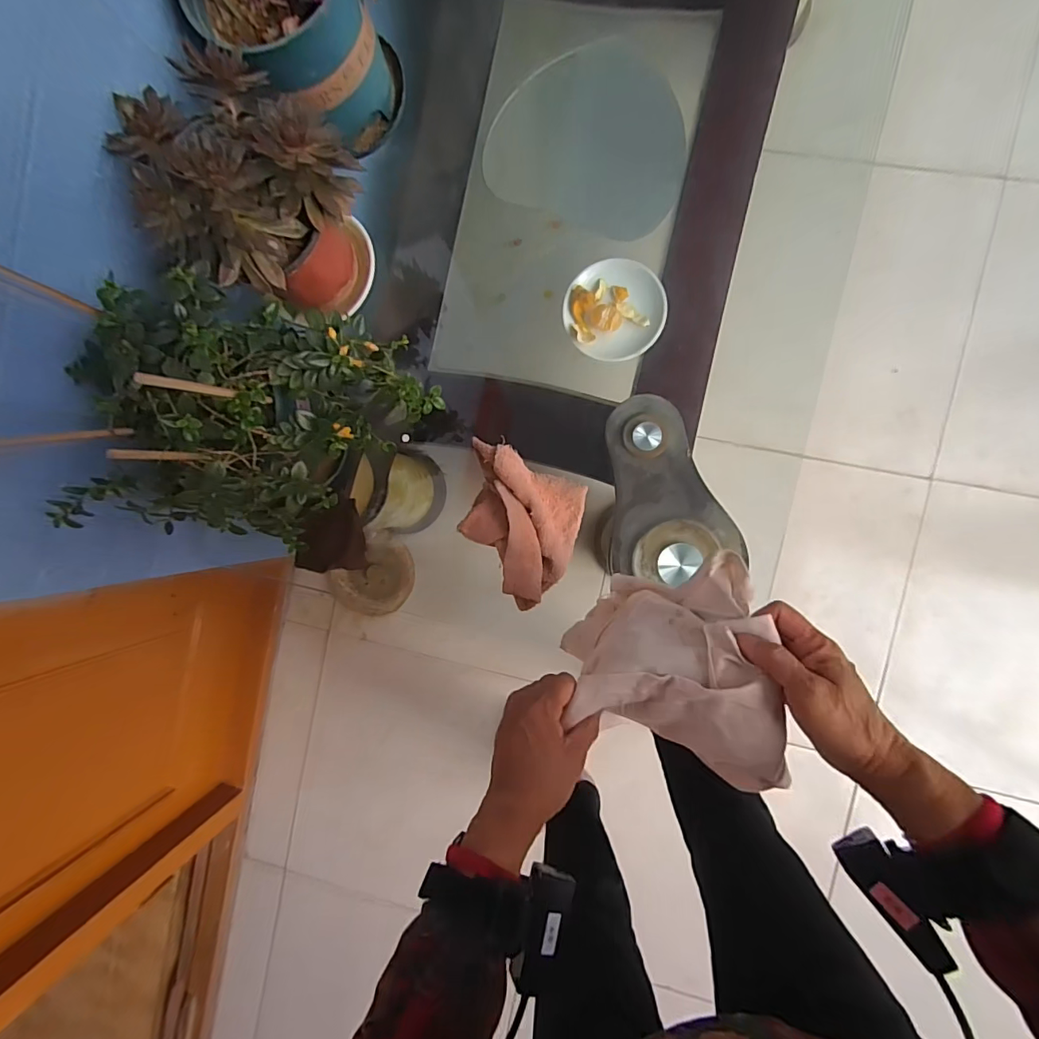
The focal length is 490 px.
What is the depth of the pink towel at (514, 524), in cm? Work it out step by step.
Edge pixels: (550, 474), (521, 611)
True span ≈ 17.8 cm
Span in the image = √((550 - 521)² + (611 - 474)²) = 140 px
Depth = focal length · true span / span in the image = 490 · 17.8 / 140 = 62.3 cm
